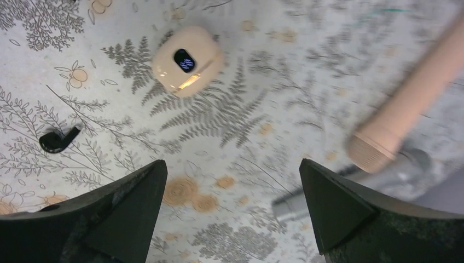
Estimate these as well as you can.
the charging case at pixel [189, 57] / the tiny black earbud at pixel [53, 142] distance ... 133 millimetres
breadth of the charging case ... 52 millimetres
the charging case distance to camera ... 177 millimetres
